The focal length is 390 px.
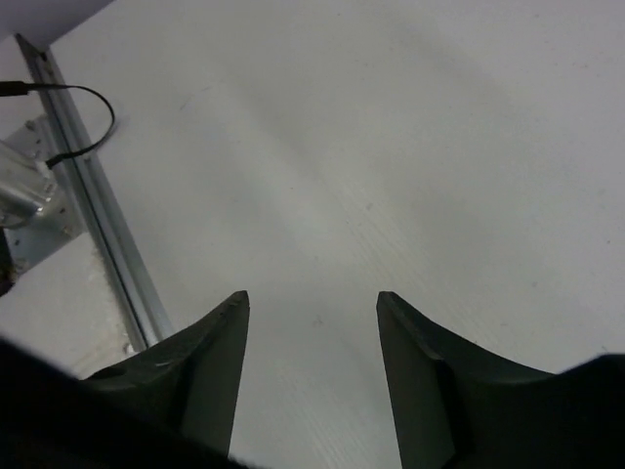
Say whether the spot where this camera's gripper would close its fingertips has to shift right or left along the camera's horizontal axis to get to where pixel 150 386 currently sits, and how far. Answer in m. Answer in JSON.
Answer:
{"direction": "left", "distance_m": 0.025}

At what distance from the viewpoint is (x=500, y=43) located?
367 millimetres

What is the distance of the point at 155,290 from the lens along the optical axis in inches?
14.21

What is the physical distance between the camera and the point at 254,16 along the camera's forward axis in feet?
1.525

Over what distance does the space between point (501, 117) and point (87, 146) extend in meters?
0.453

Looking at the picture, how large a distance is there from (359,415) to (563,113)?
0.990 feet

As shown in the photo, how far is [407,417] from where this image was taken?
105 mm

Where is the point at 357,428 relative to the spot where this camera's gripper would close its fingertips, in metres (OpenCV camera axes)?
(0.032, 0.116, 0.130)

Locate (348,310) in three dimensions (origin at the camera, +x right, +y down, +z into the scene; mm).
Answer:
(25, 59, 311)

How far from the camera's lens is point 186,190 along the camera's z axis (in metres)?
0.395

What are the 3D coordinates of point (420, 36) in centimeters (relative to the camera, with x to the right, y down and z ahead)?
(10.6, -20.7, 39.3)

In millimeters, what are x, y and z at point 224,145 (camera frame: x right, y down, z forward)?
(-98, -97, 404)

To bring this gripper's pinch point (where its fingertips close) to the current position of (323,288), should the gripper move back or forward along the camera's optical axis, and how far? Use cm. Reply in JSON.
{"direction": "forward", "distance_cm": 17.4}

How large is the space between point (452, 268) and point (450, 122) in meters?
0.138

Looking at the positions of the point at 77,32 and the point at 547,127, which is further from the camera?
the point at 77,32

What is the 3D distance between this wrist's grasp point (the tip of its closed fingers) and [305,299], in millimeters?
177

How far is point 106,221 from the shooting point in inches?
15.96

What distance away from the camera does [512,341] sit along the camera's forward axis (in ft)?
0.901

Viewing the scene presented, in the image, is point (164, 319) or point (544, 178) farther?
point (164, 319)

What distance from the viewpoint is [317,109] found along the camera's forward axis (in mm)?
391

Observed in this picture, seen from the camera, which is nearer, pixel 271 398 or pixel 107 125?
pixel 271 398

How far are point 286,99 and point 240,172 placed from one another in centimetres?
9.5

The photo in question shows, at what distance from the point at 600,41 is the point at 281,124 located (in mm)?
302

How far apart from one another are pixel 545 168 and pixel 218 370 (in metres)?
0.315

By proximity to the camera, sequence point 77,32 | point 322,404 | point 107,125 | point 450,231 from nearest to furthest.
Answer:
1. point 322,404
2. point 450,231
3. point 107,125
4. point 77,32

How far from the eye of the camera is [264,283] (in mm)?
337

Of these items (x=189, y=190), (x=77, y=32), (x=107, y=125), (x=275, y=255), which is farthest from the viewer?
(x=77, y=32)
